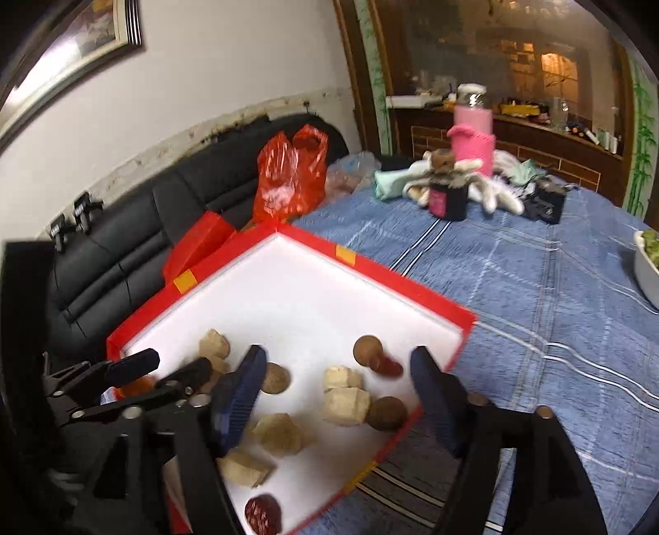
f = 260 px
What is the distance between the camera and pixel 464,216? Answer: It's roughly 30.9 cm from the lens.
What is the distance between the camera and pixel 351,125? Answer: It's roughly 161.3 cm from the lens.
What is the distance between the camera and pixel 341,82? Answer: It's roughly 144.3 cm from the lens.
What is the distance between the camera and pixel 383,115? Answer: It's roughly 139.1 cm from the lens.
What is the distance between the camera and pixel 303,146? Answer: It's roughly 78.1 cm from the lens.
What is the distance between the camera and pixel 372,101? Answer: It's roughly 136.4 cm from the lens.
